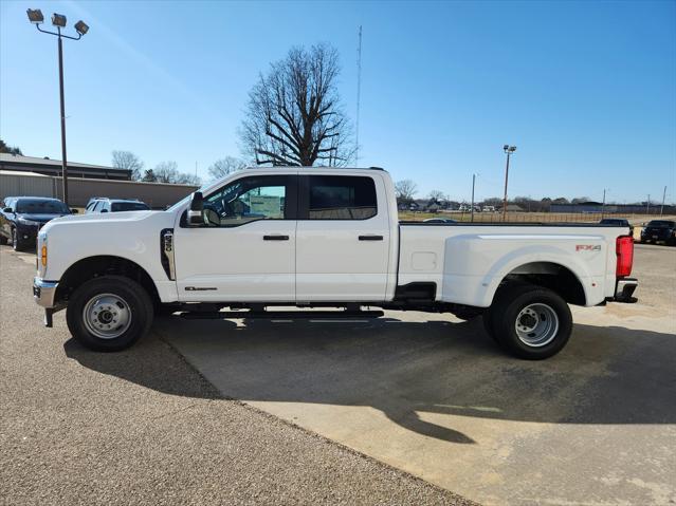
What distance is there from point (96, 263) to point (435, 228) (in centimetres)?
389

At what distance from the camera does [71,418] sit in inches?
140

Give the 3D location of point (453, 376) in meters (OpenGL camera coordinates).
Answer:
(1.17, -1.25, -4.68)

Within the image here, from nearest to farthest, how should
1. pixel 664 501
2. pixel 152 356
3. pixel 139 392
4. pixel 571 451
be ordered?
pixel 664 501 → pixel 571 451 → pixel 139 392 → pixel 152 356

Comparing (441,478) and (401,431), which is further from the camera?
(401,431)

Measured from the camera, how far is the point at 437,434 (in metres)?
3.47

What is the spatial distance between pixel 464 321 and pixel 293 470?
4.66m

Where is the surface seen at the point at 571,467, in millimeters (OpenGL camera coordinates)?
(1548, -1421, -3055)

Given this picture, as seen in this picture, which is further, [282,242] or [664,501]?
[282,242]

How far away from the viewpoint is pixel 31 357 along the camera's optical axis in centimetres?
489

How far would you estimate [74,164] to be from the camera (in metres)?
74.1

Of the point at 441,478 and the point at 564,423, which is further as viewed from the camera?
the point at 564,423

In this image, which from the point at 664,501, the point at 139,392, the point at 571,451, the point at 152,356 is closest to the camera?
the point at 664,501

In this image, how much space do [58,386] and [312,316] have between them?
2543mm

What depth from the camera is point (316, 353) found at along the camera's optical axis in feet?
17.3

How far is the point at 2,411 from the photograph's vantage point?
3634 mm

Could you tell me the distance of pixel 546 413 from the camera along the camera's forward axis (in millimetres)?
3865

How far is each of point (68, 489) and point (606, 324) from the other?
7.13 m

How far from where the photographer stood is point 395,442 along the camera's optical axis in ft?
11.0

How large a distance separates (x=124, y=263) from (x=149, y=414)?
2.26 metres

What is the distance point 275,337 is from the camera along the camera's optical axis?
5.88m

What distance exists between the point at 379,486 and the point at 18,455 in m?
2.36

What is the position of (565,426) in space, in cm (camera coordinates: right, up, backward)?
(179, -137, -364)
